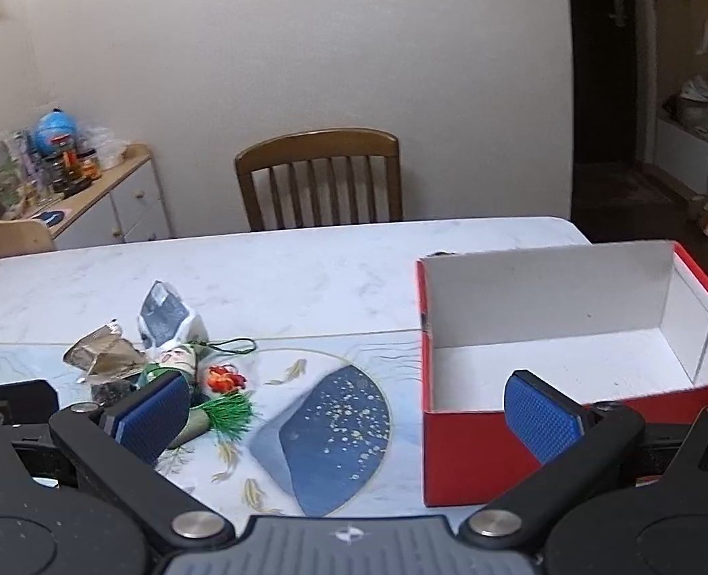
depth at the shoebox located at (477, 457) (centimetres) = 33
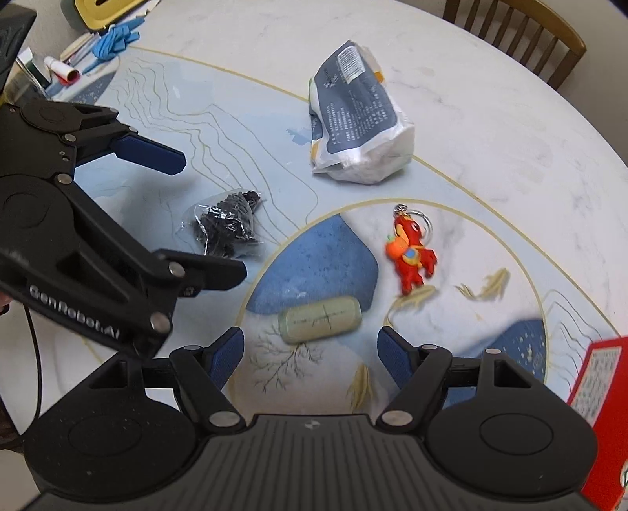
depth at point (362, 296) (centimetres) = 19
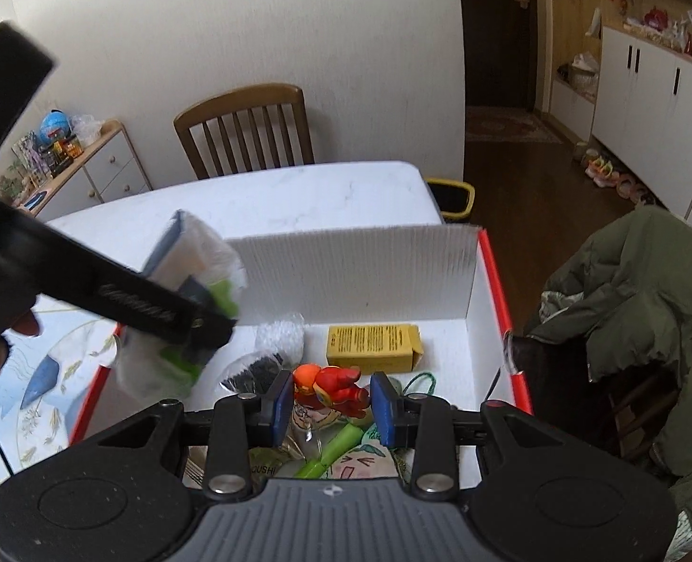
depth at the yellow carton located at (373, 347) (centimetres) = 28
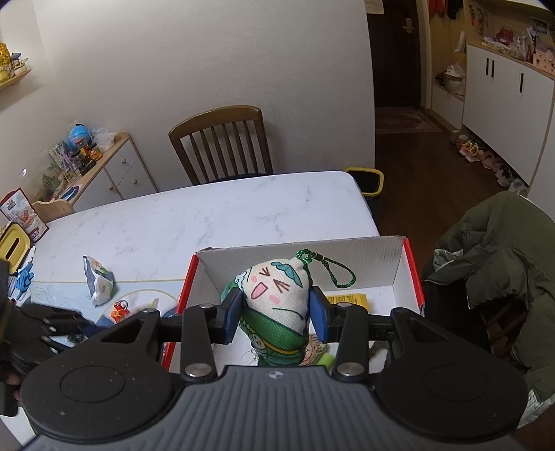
depth at the plush charm located at (278, 305) (centimetres) = 12
